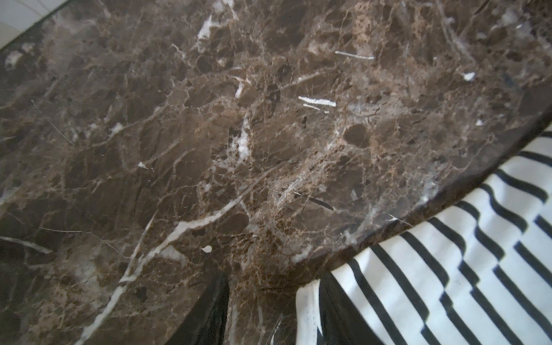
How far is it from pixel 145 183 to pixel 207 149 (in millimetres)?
48

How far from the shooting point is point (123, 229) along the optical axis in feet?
0.430

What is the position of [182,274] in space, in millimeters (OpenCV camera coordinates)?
(-59, 62, 125)

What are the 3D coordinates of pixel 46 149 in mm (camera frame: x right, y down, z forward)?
(-168, -15, 142)

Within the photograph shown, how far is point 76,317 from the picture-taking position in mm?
125

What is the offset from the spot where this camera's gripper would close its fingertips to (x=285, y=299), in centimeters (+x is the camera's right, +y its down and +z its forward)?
(0.7, 2.3, 2.4)

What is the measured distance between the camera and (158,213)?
0.131m

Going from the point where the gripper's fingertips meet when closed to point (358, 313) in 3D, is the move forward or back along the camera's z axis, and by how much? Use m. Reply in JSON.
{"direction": "back", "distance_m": 0.027}

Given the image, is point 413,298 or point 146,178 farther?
point 146,178

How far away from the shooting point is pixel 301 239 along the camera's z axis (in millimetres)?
123

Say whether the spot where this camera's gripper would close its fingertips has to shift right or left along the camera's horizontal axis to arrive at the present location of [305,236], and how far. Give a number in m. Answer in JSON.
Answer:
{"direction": "right", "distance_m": 0.020}

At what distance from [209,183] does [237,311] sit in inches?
3.07

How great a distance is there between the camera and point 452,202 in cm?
12.2

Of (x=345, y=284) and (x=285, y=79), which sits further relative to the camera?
(x=285, y=79)

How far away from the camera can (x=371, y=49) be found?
5.43 inches

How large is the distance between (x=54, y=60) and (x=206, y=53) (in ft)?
0.403

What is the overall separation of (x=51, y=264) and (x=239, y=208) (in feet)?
0.436

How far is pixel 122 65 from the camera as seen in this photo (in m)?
0.148

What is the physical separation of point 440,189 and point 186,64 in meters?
0.193

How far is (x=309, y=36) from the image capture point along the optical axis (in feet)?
0.466

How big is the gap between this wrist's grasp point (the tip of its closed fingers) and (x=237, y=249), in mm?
38

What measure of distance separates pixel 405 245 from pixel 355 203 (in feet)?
0.117

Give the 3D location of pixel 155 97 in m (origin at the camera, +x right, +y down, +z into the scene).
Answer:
(-0.087, -0.052, 0.143)

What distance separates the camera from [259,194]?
0.129m
